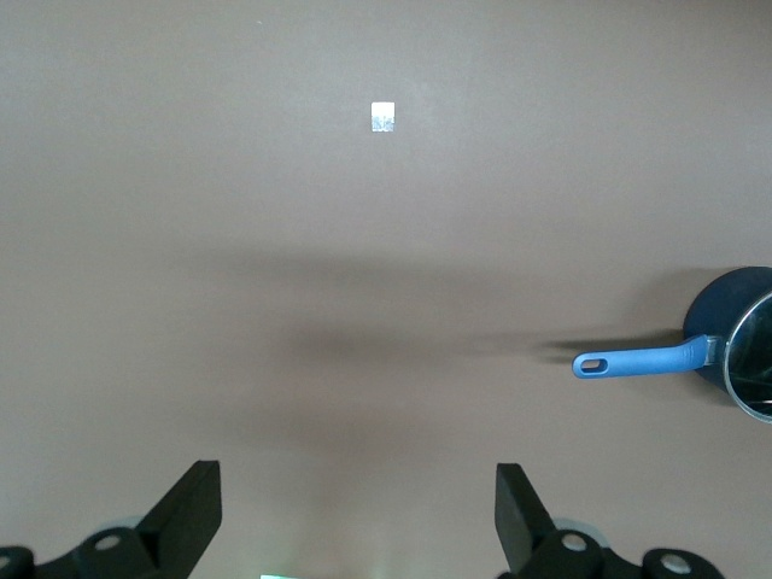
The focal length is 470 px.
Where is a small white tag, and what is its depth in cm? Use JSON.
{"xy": [382, 117], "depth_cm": 51.2}
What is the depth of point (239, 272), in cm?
55.2
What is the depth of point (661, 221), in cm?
54.6
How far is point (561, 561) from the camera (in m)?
0.098
